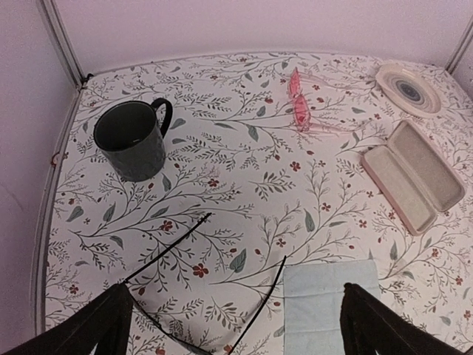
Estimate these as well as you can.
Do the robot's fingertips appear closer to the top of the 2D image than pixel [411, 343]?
Yes.
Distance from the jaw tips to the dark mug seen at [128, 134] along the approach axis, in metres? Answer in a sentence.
Only counting the approach direction, the dark mug seen at [128, 134] is forward of the fingertip plane by 0.291 metres.
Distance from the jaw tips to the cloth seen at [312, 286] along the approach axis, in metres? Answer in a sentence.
Only counting the approach direction, the cloth seen at [312, 286] is forward of the fingertip plane by 0.135 metres.
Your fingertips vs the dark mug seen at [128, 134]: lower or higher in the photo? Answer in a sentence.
The fingertips are lower in the photo.
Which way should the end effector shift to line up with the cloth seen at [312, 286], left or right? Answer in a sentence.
For alignment with the cloth seen at [312, 286], the direction of travel is right.
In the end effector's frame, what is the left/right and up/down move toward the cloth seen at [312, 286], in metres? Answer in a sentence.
To center the cloth seen at [312, 286] on the tool axis, the gripper moves 0.098 metres right and 0.163 metres down.
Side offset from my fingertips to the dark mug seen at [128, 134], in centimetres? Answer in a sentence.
Measured left/right from the fingertips, the dark mug seen at [128, 134] sits 16.4 centimetres left.
